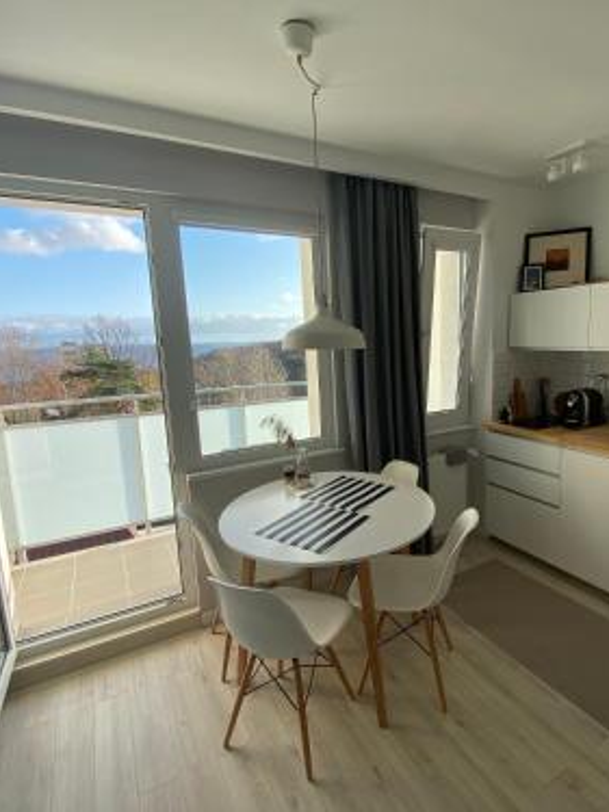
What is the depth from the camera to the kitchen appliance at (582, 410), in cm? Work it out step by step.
Edge pixels: (553, 407), (604, 407)
True size parallel to the image plane ≈ 32.8 cm
Size in pixels = 604 - 553 = 51 px
Focal length ≈ 450 px
Depth = focal length · true size / size in pixels = 450 · 32.8 / 51 = 289.4 cm
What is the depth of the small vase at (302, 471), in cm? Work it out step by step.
Edge pixels: (302, 447), (302, 490)
True size parallel to the image plane ≈ 21.6 cm
Size in pixels = 490 - 447 = 43 px
Depth = focal length · true size / size in pixels = 450 · 21.6 / 43 = 226.0 cm
